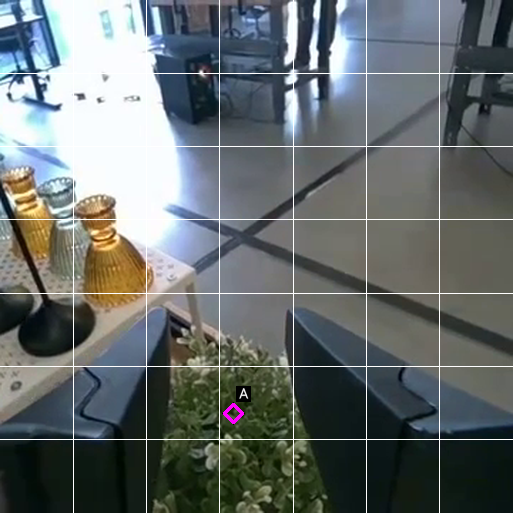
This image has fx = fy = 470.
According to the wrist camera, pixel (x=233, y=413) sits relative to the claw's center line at 10.8 cm down.
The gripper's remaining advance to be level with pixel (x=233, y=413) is 10.3 cm.
